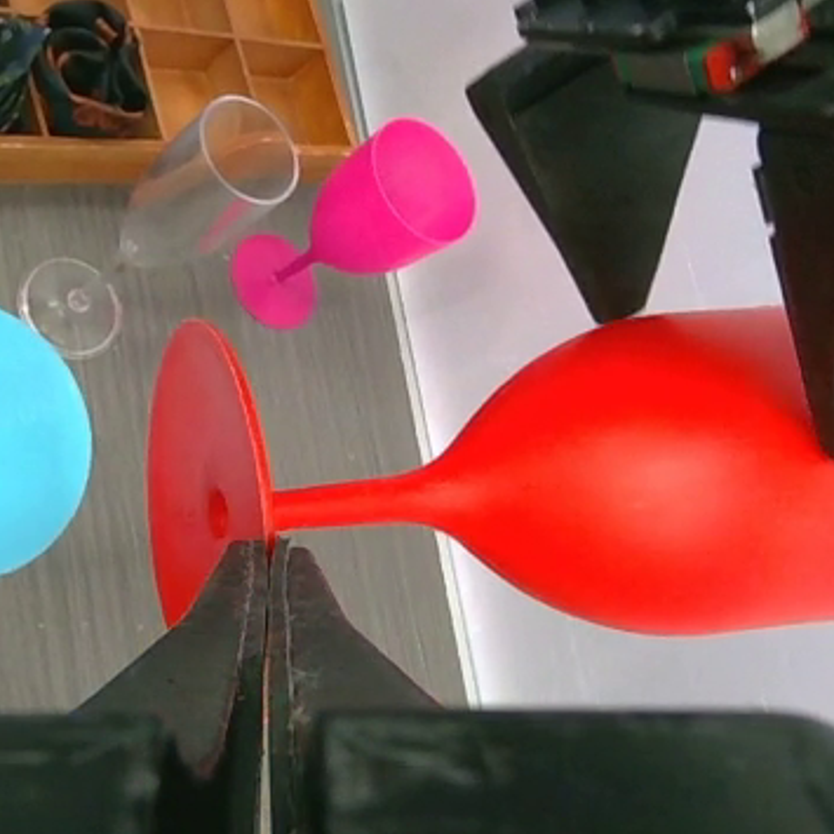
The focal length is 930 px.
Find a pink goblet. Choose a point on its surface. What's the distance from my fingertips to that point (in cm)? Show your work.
Where the fingertips would meet: pixel (267, 563), depth ≈ 14.9 cm
Pink goblet: pixel (412, 170), depth ≈ 59.4 cm
Ahead = object depth - fingertip depth = 59.4 - 14.9 = 44.5 cm
Right of the fingertips ≈ 8.7 cm
Down from the fingertips ≈ -20.0 cm
Straight-line distance = √(ahead² + right² + down²) = √(44.5² + 8.7² + (-20.0)²) = 49.6 cm
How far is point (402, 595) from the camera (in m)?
0.696
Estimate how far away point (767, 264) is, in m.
0.545
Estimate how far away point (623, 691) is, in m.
0.634
